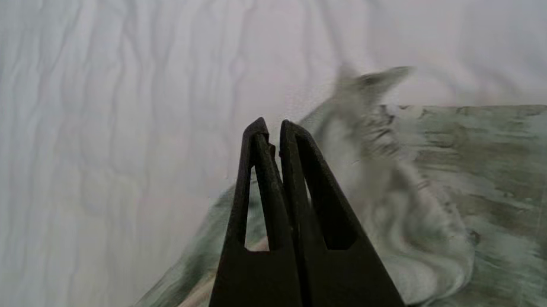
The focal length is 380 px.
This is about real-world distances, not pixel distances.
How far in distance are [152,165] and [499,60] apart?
34.5 centimetres

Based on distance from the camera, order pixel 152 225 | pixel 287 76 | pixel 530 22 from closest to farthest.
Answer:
pixel 530 22 < pixel 287 76 < pixel 152 225

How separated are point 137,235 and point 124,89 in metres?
0.18

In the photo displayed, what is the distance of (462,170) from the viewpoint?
0.25 meters

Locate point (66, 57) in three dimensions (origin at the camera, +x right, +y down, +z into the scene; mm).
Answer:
(-301, -140, 526)

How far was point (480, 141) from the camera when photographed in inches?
9.70

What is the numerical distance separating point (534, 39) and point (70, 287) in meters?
0.60

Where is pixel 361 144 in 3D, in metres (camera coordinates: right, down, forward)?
(0.058, -0.006, 0.260)

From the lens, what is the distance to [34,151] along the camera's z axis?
58.2 centimetres

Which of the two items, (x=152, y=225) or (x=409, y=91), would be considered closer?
(x=409, y=91)

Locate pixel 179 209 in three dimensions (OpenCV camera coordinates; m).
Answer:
(-0.103, 0.061, 0.406)

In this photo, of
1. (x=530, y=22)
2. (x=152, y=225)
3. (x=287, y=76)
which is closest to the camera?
(x=530, y=22)

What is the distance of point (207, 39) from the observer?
0.38 m

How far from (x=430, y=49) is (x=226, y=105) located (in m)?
0.19

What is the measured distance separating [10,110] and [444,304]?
70.0 cm

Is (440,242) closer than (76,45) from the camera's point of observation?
Yes

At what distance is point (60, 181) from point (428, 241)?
0.51 metres

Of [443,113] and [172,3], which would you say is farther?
[172,3]

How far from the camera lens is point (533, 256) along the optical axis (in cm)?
22.4

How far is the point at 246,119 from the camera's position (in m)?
0.35

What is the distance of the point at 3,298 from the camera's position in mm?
642

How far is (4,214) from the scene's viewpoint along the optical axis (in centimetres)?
63.7

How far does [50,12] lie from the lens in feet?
1.79
